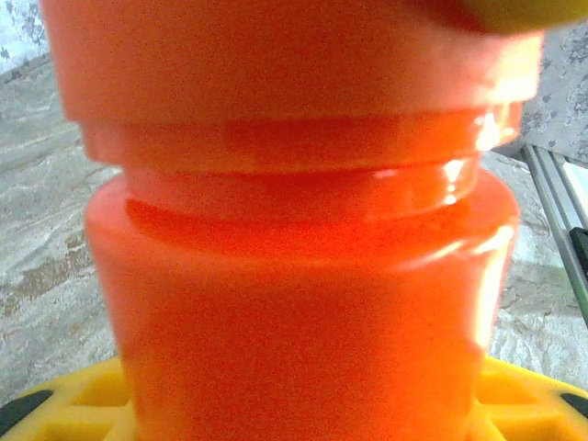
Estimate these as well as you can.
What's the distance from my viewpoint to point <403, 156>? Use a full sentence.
From the look of it, point <403, 156> is 4.8 cm from the camera.
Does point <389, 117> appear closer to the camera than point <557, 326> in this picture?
yes
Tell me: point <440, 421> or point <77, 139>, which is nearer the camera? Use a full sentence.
In the comparison between point <440, 421> and point <77, 139>, the closer to the camera is point <440, 421>.
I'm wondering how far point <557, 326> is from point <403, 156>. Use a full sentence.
A string stretched from point <403, 156> to point <557, 326> would measure 41.6 cm.
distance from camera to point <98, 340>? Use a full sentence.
In this image, the depth of point <98, 340> is roughly 25.6 cm.
